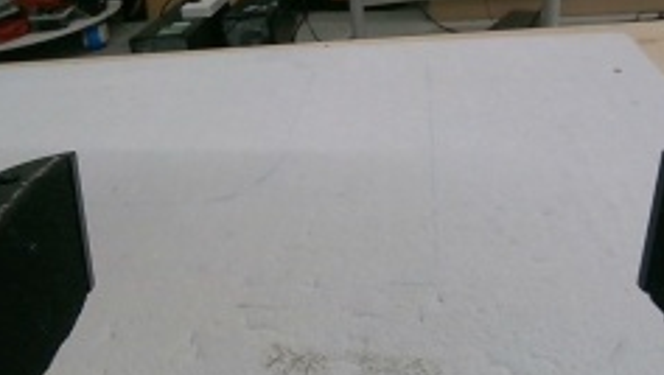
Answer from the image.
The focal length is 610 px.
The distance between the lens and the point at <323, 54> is 419 mm.
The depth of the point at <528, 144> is 283 mm.
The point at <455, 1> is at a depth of 2621 mm.
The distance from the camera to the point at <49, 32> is 2656 mm.
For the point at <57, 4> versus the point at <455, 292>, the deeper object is the point at <57, 4>.
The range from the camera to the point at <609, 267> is 208 mm.
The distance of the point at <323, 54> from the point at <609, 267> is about 261 mm.
